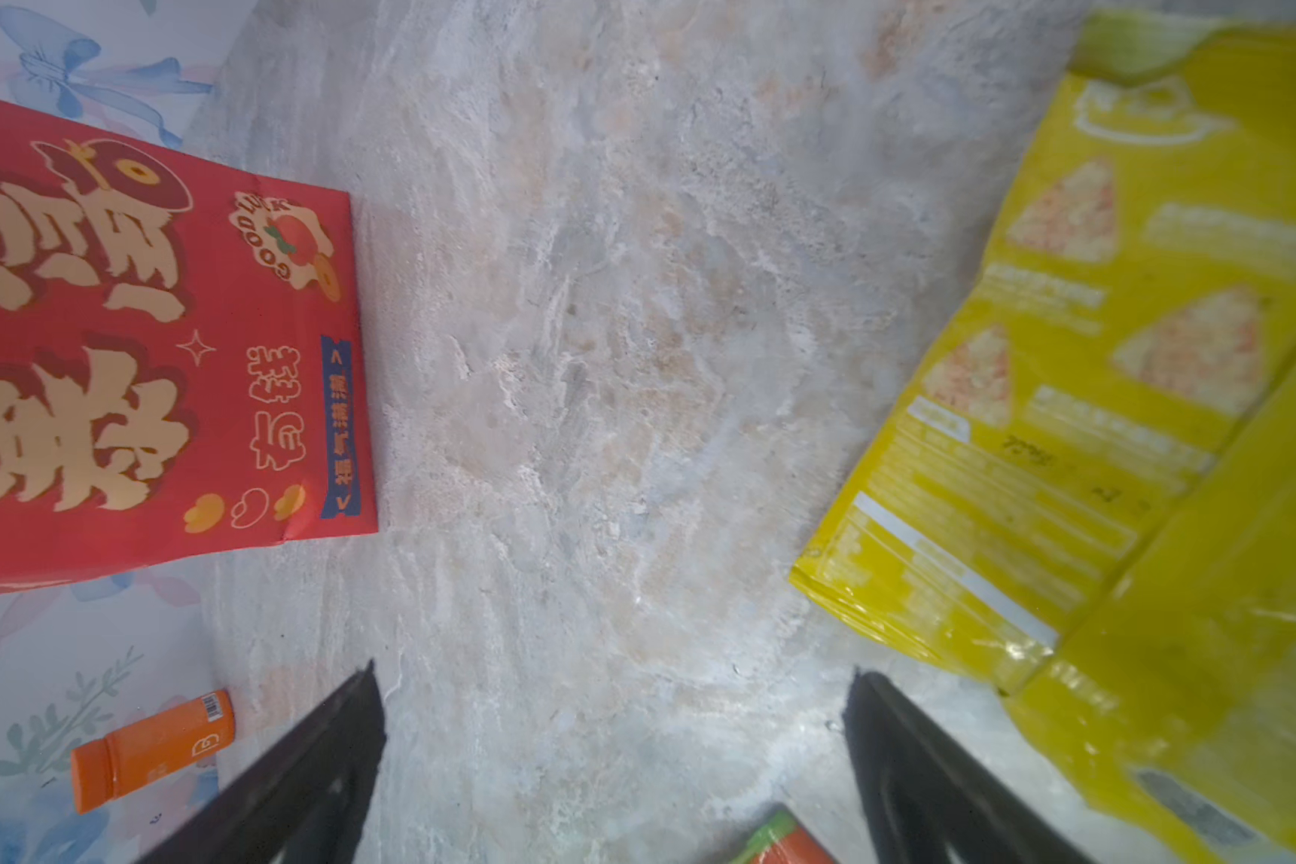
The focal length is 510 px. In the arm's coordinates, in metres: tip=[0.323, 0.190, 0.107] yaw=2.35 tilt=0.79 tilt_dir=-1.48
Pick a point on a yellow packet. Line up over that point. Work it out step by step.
Yellow packet: at (1190, 215)
Where the gripper would land: (783, 575)
Offset right in the picture ≈ 0.087 m
Offset up in the picture ≈ 0.085 m
Picture right, in the arm's axes = (cos(yaw), sin(yaw)) = (cos(2.35), sin(2.35)) = (-0.703, 0.711)
Picture up, in the arm's axes = (-sin(yaw), cos(yaw)) = (-0.711, -0.703)
Move = offset right × picture right + offset up × picture up = 0.087 × (-0.703, 0.711) + 0.085 × (-0.711, -0.703) = (-0.122, 0.002) m
Target = tip + move = (0.323, 0.190) + (-0.122, 0.002) = (0.201, 0.192) m
Distance to move = √((-0.122)² + 0.002²) = 0.122 m
Lined up before moving (within 0.02 m)? 0.122 ≥ 0.02, so no
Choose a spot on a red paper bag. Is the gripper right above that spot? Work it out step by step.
Red paper bag: at (150, 422)
Where the gripper would land: (783, 575)
Offset right in the picture ≈ -0.230 m
Offset up in the picture ≈ 0.046 m
Picture right, in the arm's axes = (cos(yaw), sin(yaw)) = (cos(2.35), sin(2.35)) = (-0.703, 0.711)
Picture up, in the arm's axes = (-sin(yaw), cos(yaw)) = (-0.711, -0.703)
Move = offset right × picture right + offset up × picture up = -0.230 × (-0.703, 0.711) + 0.046 × (-0.711, -0.703) = (0.129, -0.196) m
Target = tip + move = (0.323, 0.190) + (0.129, -0.196) = (0.452, -0.006) m
Distance to move = √(0.129² + (-0.196)²) = 0.235 m
Lined up (within 0.02 m)? 0.235 ≥ 0.02, so no
